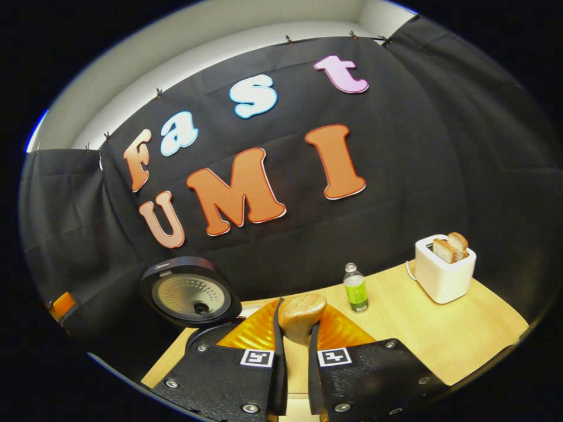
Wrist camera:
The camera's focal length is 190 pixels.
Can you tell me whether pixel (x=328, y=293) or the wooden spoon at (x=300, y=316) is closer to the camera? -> The wooden spoon at (x=300, y=316).
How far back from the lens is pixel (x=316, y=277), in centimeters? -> Approx. 76.6cm.
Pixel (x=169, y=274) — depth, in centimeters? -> Approx. 31.5cm.
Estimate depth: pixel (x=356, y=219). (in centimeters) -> Approx. 69.3cm.
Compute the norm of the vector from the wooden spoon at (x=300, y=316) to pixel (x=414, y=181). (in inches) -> Approx. 30.2in.
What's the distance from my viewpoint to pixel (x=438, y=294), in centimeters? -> Approx. 33.2cm.
